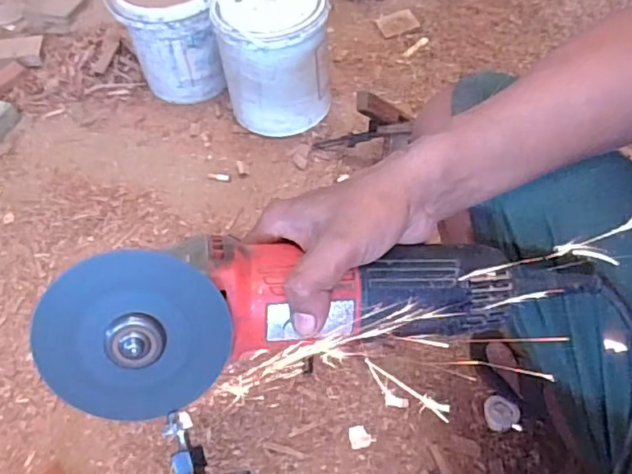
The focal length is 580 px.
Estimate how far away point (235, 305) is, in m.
0.29
